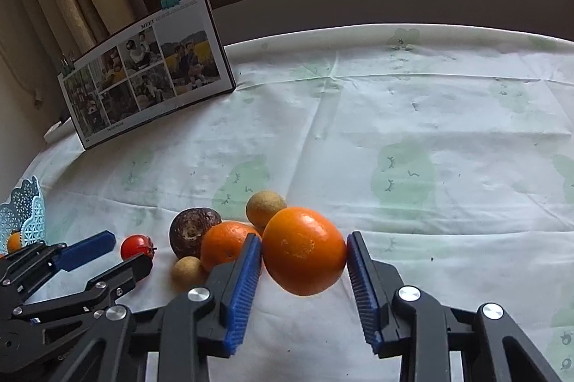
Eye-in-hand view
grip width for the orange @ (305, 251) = 3.9 centimeters
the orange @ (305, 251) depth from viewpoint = 11.1 centimeters
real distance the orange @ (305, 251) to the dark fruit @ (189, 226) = 10.4 centimeters
